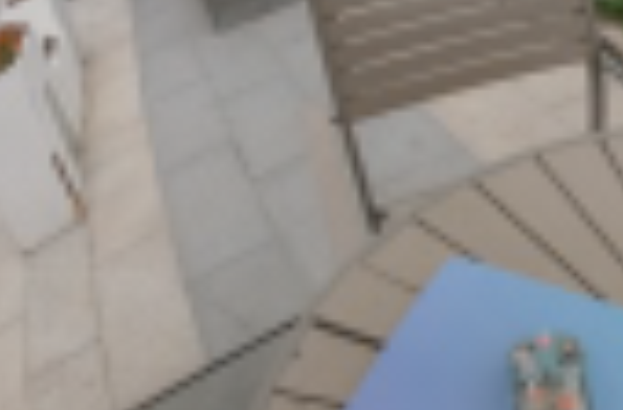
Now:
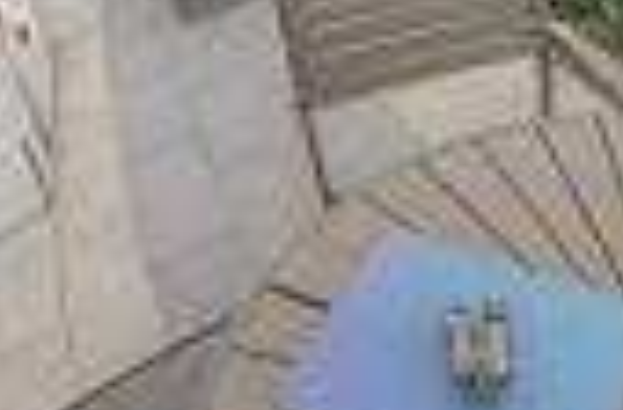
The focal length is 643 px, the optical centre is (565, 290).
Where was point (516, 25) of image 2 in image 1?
[563, 30]
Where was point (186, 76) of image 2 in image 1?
[221, 86]
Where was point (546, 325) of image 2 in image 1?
[620, 363]
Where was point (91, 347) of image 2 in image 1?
[127, 365]
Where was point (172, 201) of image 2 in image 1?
[209, 214]
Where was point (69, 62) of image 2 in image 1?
[99, 73]
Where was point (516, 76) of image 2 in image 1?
[563, 83]
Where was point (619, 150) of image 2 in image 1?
out of view
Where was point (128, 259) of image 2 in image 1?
[164, 274]
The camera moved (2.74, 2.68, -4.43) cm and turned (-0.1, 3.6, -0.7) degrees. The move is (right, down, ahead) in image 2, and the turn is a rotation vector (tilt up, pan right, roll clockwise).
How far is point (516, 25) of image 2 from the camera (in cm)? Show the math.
Same point in image 1: (563, 30)
Lens distortion: too large to triangulate
Estimated depth ≈ 110.4 cm
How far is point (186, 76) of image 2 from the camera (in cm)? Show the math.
Same point in image 1: (221, 86)
Lens distortion: too large to triangulate
Estimated depth ≈ 209.6 cm
